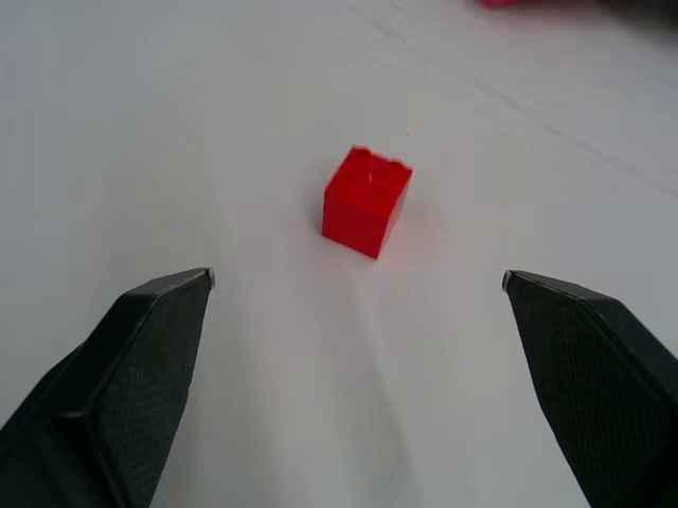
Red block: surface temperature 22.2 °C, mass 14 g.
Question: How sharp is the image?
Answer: Slightly soft and blurry.

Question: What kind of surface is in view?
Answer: It is a plain, whitish surface with faint creases or lines.

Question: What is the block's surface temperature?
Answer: The block's surface temperature is 22.2 °C.

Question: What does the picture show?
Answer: A small red block with studs on top sits on a pale surface, between two dark gripper fingers, with a partly visible red object at the top edge.

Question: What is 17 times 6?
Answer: 17 times 6 is 102.

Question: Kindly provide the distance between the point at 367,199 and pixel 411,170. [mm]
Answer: Looks like 27 mm.

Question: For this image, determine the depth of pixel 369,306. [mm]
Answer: Maybe 196 mm.

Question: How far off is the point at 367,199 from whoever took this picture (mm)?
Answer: About 184 mm.

